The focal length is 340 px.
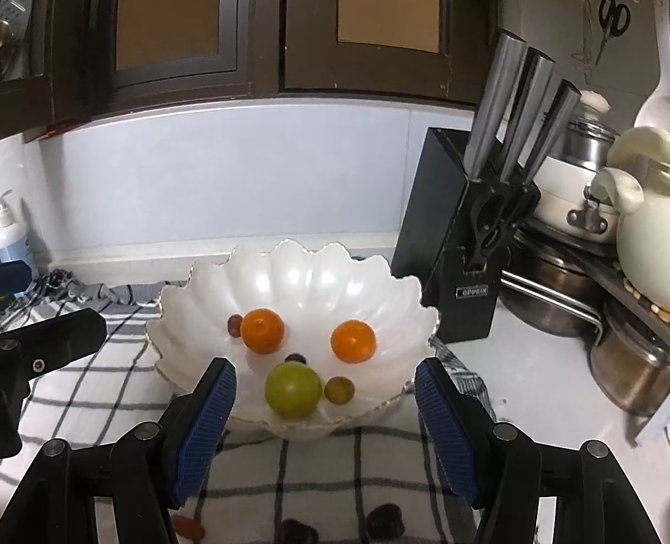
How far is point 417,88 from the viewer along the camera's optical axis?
0.475 metres

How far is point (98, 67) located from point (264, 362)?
0.578 m

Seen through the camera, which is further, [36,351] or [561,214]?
[561,214]

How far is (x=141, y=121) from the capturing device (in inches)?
14.70

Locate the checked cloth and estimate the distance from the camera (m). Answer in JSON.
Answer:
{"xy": [320, 477], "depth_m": 0.236}

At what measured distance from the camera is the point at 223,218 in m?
0.464

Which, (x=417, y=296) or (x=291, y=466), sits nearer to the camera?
(x=291, y=466)

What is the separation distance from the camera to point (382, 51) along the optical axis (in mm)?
438

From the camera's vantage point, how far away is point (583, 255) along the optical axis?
1.050 feet

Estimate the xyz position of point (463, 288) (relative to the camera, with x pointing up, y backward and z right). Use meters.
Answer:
(-0.018, -0.356, 0.139)

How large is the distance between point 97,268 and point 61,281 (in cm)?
7.0

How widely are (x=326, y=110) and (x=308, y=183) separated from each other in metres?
0.103

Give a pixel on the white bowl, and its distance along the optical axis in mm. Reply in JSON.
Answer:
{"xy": [392, 310], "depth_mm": 378}

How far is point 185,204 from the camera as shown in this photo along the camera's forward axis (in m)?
0.443

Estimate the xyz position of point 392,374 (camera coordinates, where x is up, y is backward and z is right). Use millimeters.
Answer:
(-94, -305, 53)

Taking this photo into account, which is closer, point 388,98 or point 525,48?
point 525,48

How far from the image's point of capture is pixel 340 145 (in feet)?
1.448

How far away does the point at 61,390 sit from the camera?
27.2 centimetres

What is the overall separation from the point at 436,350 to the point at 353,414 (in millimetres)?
136
